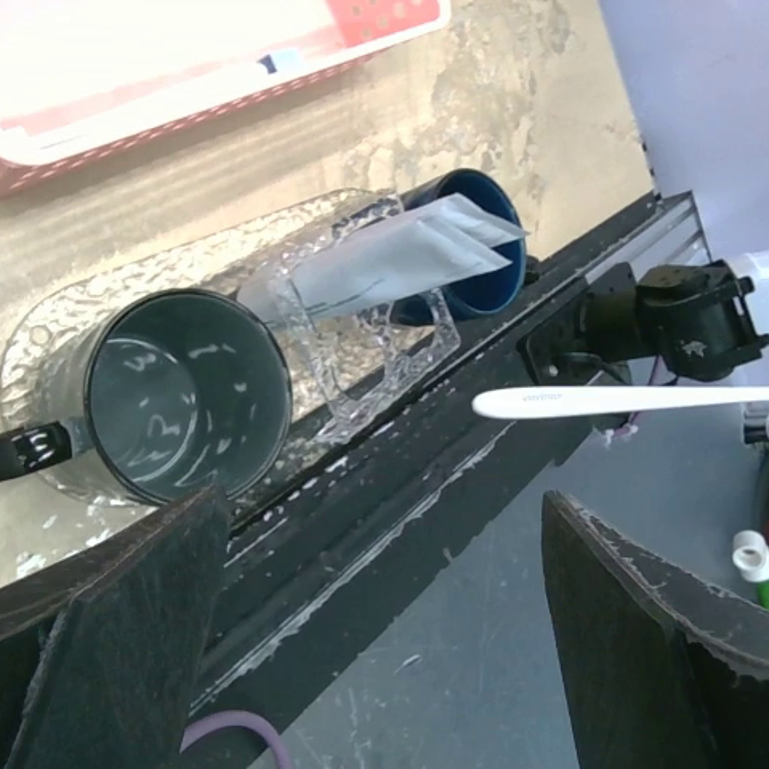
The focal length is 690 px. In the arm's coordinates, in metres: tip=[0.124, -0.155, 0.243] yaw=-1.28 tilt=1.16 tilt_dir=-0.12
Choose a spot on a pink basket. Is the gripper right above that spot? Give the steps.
Pink basket: at (42, 84)
Going straight down, the gripper lands at: (52, 495)
Error right in the image ≈ -0.024 m
Error up in the image ≈ 0.197 m
Image right, in the arm's axes = (cos(yaw), sin(yaw)) = (cos(-1.28), sin(-1.28)) = (0.287, -0.958)
Image up, in the arm's axes = (-sin(yaw), cos(yaw)) = (0.958, 0.287)
Move = error right × image right + error up × image up = -0.024 × (0.287, -0.958) + 0.197 × (0.958, 0.287) = (0.182, 0.080) m
Goal = tip + move = (0.124, -0.155) + (0.182, 0.080) = (0.306, -0.075) m
Length of the move = √(0.182² + 0.080²) = 0.199 m
Lined up (within 0.02 m)? 0.199 ≥ 0.02, so no
